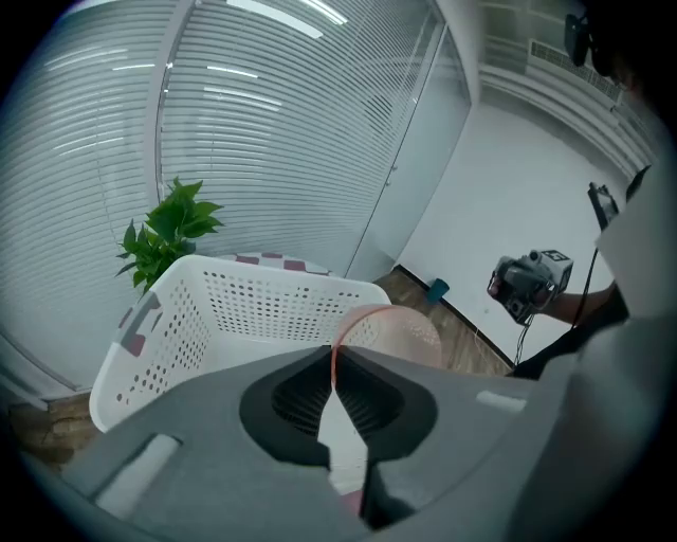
> How far is point (282, 278) to point (477, 333)? Use cm.
Roughly 268.8 cm.
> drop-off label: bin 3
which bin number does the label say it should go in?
bin 3
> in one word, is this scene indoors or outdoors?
indoors
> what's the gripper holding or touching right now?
it's holding a see-through pink cup.
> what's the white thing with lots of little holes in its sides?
a plastic basket
> From where this photo was taken, how far away is point (352, 219)? Use cm.
Around 95.2 cm.
> Say how far point (463, 154) is from the white basket at (242, 308). Use cm.
235.7 cm
